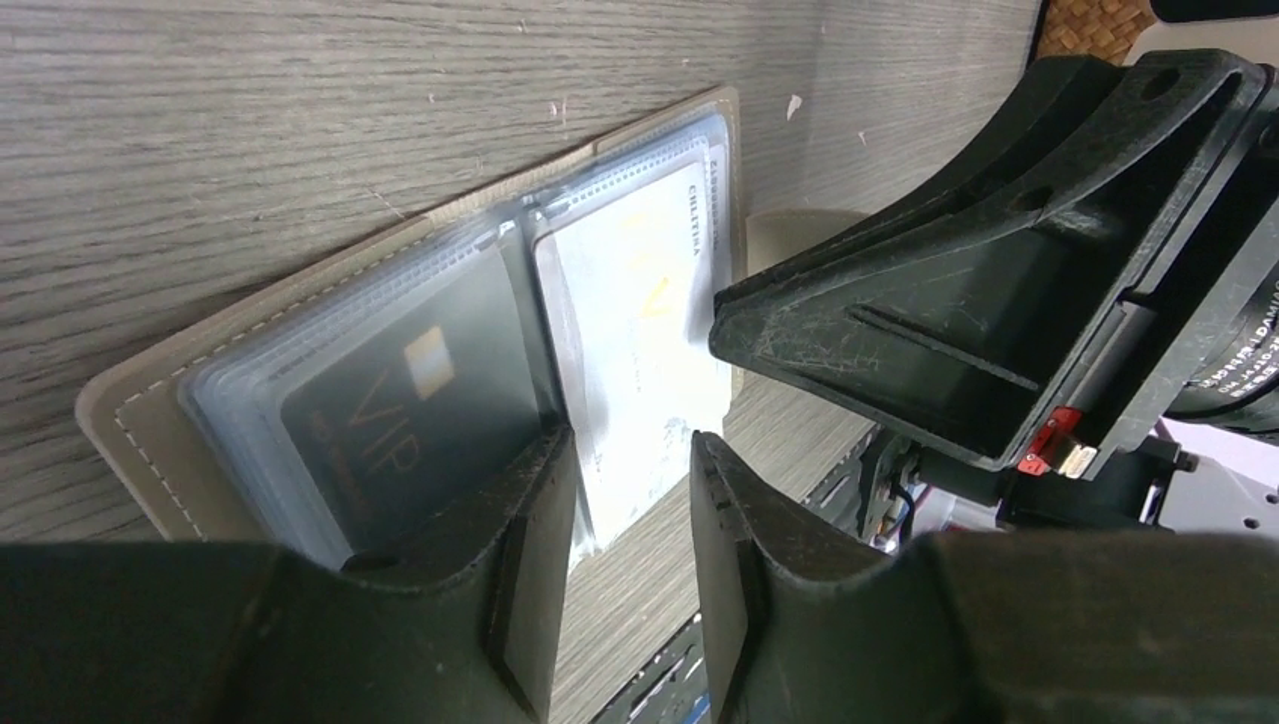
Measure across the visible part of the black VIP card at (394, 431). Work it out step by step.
Physical size ~ 4.9 cm
Edges: (317, 486), (522, 341)
Apparent size = sqrt((522 - 317)**2 + (486 - 341)**2) = 251 px
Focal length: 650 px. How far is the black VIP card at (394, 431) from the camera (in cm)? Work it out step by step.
Distance = focal length * physical size / apparent size = 650 * 4.9 / 251 = 12.7 cm
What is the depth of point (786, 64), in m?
0.201
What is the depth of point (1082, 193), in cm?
13.9
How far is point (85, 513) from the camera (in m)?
0.088
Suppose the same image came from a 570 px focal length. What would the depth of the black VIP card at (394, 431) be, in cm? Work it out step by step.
Distance = focal length * physical size / apparent size = 570 * 4.9 / 251 = 11.1 cm
